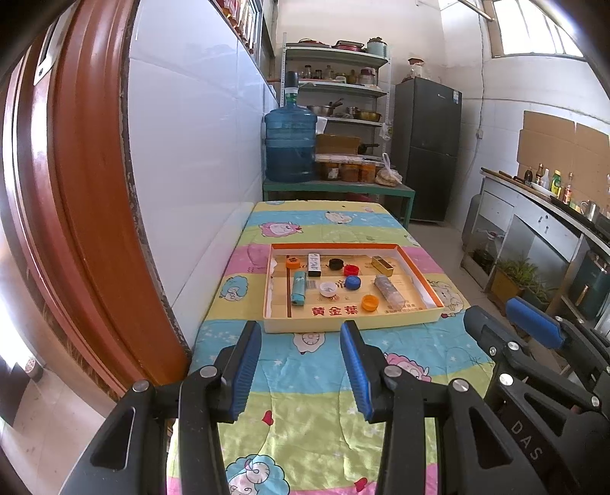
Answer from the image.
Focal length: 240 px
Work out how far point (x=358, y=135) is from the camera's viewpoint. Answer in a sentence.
Point (x=358, y=135) appears at a camera distance of 211.7 centimeters.

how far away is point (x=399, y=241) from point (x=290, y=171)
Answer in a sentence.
The vector from point (x=290, y=171) to point (x=399, y=241) has a length of 71.6 centimeters.

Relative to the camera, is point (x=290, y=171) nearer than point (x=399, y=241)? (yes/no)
No

